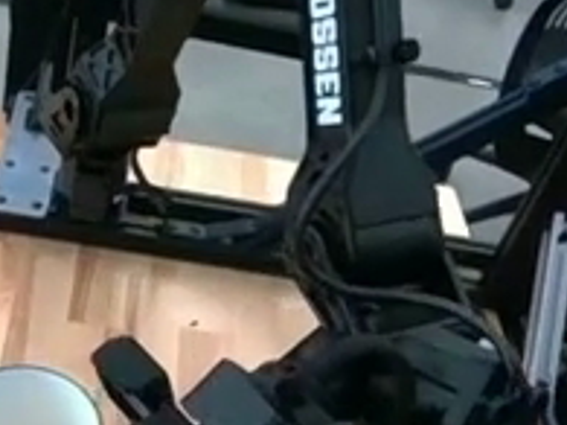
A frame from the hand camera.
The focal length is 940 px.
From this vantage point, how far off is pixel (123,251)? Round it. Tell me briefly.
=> Along the camera's viewing axis, pixel (123,251) is 80 centimetres out.
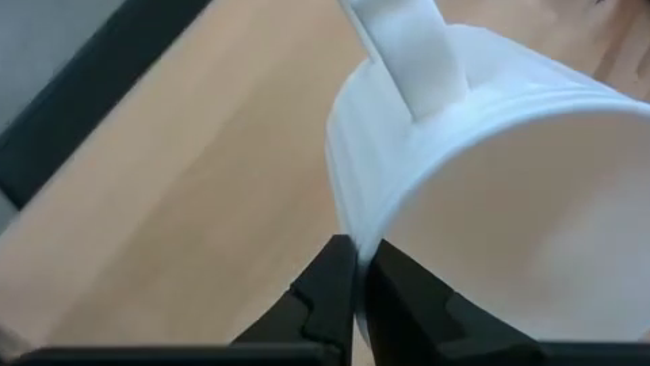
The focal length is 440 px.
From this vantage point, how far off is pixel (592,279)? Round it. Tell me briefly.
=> Along the camera's viewing axis, pixel (592,279) is 13 centimetres out.
